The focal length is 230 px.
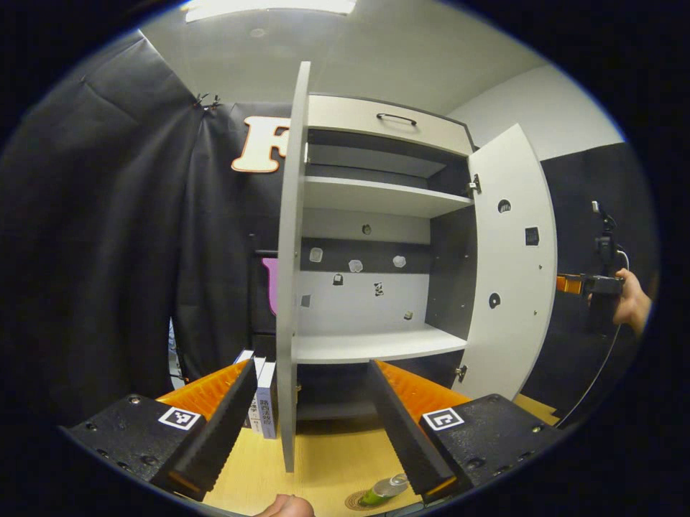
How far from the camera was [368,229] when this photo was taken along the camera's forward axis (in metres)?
0.756

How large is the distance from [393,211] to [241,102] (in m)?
0.829

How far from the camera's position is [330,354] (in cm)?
48.7

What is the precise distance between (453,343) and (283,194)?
0.599 meters

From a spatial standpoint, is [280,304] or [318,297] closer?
[280,304]

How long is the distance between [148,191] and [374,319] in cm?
84.7

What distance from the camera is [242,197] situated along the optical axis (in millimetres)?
706

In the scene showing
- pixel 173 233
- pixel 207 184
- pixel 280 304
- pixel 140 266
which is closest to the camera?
pixel 280 304

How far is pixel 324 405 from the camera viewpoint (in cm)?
51.7

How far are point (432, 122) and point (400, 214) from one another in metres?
0.373

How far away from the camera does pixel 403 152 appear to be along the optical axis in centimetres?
58.0

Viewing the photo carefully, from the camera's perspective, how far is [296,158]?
0.653 ft

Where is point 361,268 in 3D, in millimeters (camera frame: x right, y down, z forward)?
(56, 38, 746)

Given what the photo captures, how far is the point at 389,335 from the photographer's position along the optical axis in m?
0.644

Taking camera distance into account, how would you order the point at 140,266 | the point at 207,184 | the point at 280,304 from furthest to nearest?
the point at 207,184
the point at 140,266
the point at 280,304

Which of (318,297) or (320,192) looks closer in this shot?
(320,192)

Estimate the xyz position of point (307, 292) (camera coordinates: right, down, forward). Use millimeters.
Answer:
(-118, 123, 711)

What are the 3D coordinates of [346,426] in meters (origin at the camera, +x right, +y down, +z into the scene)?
(0.030, 0.583, 0.525)

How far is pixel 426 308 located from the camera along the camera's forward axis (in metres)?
0.792

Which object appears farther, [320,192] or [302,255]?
[302,255]

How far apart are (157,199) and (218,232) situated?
0.252 metres

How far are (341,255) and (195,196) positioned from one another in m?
0.554

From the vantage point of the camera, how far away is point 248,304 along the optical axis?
2.362 ft
